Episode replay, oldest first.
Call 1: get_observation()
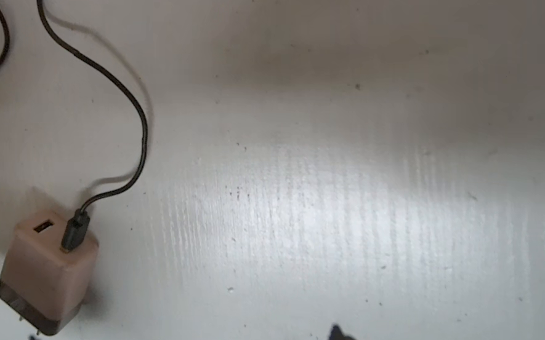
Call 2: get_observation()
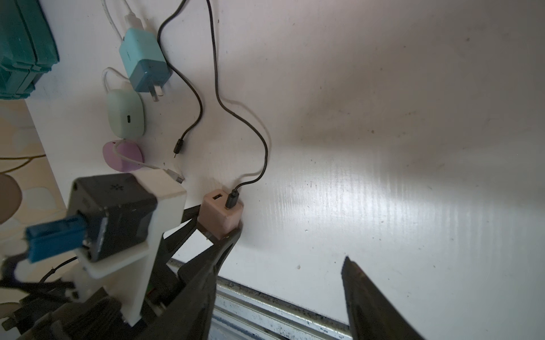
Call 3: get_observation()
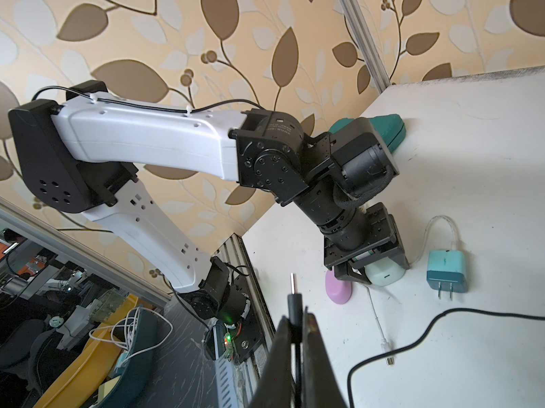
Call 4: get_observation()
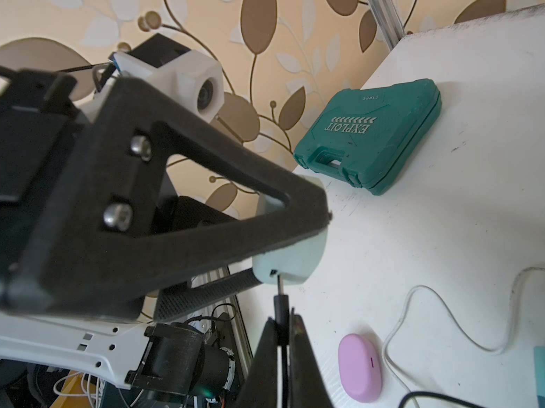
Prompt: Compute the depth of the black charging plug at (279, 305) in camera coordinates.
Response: Approx. 9.0 cm

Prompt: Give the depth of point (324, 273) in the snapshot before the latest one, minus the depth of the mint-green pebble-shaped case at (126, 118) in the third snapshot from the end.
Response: 19.6 cm

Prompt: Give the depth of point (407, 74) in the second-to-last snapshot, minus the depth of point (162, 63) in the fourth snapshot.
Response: 54.1 cm

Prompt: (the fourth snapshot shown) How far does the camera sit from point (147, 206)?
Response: Approx. 7.4 cm

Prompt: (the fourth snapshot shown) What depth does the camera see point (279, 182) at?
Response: Approx. 8.4 cm

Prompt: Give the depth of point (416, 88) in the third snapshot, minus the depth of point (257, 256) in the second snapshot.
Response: 40.0 cm

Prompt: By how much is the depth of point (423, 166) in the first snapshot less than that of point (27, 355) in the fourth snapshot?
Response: 10.3 cm

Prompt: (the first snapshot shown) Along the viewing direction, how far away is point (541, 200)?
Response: Approx. 16.1 cm

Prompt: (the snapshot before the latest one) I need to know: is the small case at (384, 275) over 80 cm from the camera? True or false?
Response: False

